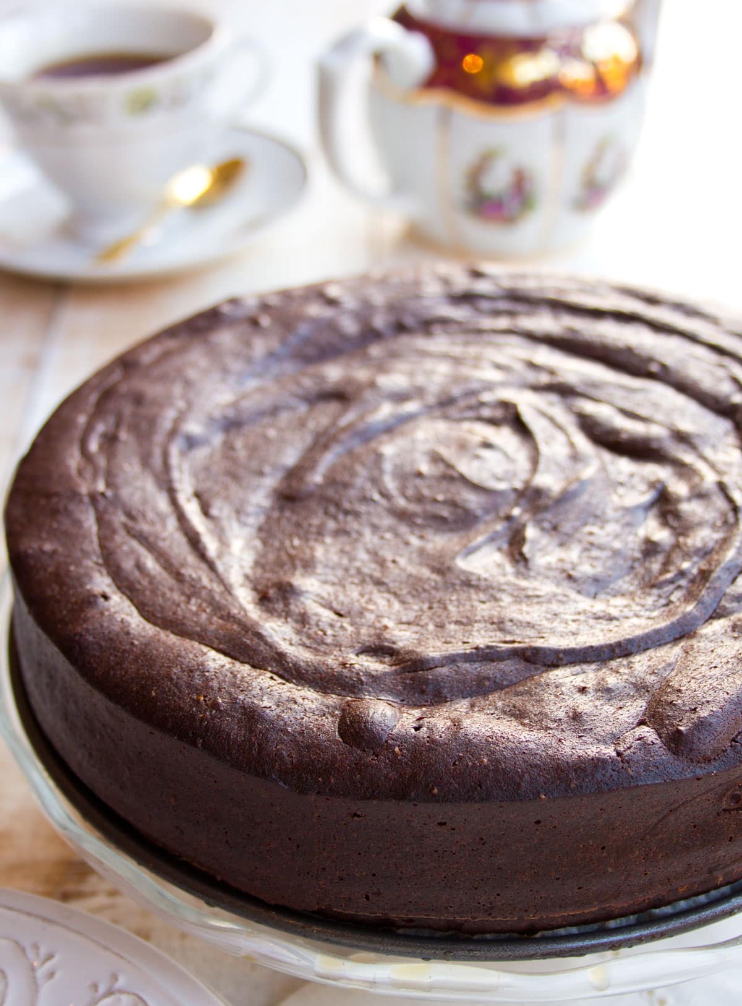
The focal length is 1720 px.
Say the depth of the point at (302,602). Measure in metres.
0.538 metres.

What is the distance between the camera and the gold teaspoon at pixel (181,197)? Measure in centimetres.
83.6 centimetres.

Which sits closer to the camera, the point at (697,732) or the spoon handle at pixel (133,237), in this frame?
The point at (697,732).

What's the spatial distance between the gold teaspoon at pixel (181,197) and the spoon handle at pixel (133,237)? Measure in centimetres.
4.3 centimetres.

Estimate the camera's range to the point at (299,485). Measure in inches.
22.6 inches.

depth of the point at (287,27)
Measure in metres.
1.038 metres.

